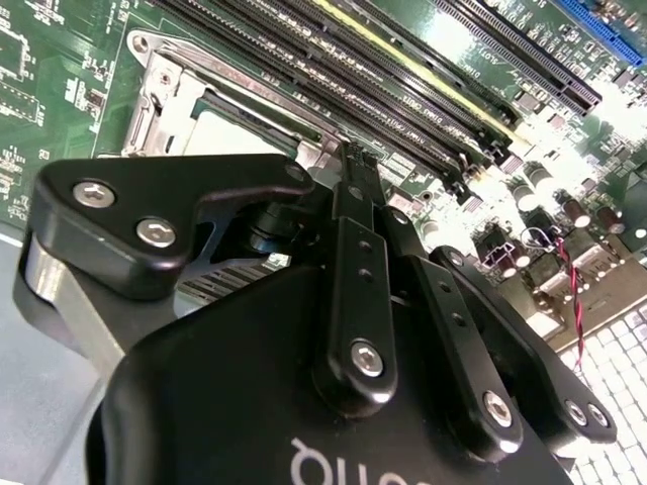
The point at (x=228, y=325) is at a depth of 7.0 cm.
By my estimate, the point at (x=390, y=148) is 16.3 cm from the camera.
Going straight from the point at (x=533, y=34) to the point at (x=228, y=325) covers 14.1 cm.
